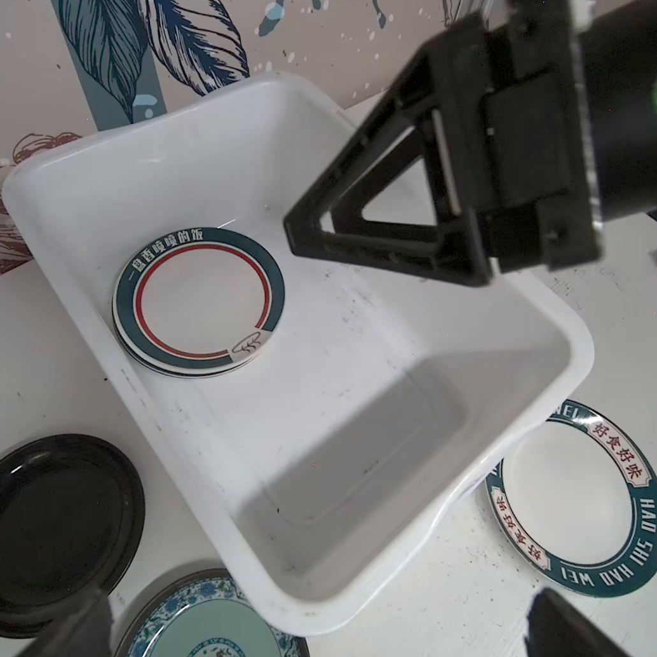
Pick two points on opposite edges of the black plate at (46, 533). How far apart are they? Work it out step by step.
Actual span: about 13.1 cm
Edges: (0, 460), (78, 593)
Span in the image = sqrt((78 - 0)^2 + (593 - 460)^2) = 154 px
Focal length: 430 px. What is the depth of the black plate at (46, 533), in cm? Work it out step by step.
Distance = focal length * actual span / span in the image = 430 * 13.1 / 154 = 36.6 cm
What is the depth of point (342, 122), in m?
0.433
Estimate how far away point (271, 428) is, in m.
0.428
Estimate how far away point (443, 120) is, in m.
0.119
